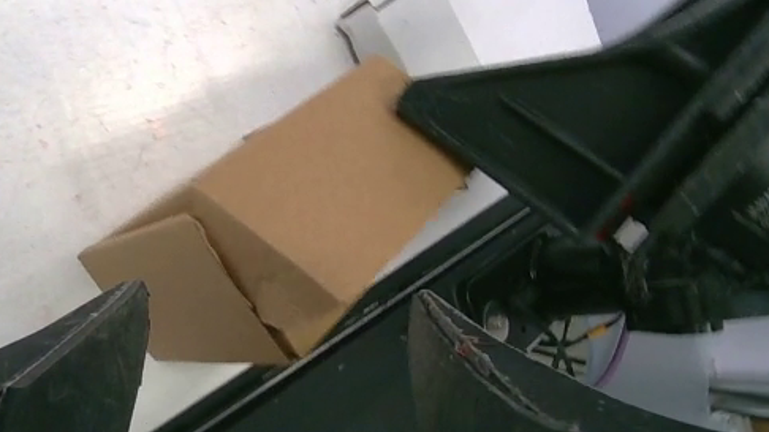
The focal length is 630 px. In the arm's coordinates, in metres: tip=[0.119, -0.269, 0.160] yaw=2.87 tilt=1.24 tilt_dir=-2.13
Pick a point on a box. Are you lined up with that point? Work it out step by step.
Box: pixel (258, 253)
Where the gripper would land if it went straight down: (64, 334)
Error right in the picture ≈ 0.014 m
Error up in the picture ≈ 0.017 m
Picture right, in the arm's axes = (cos(yaw), sin(yaw)) = (cos(2.87), sin(2.87)) = (-0.963, 0.268)
Picture up, in the arm's axes = (-sin(yaw), cos(yaw)) = (-0.268, -0.963)
Move = error right × picture right + error up × picture up = 0.014 × (-0.963, 0.268) + 0.017 × (-0.268, -0.963) = (-0.018, -0.013) m
Target = tip + move = (0.119, -0.269) + (-0.018, -0.013) = (0.101, -0.282) m
Length of the move = √((-0.018)² + (-0.013)²) = 0.022 m
Lined up (within 0.02 m)? 0.022 ≥ 0.02, so no
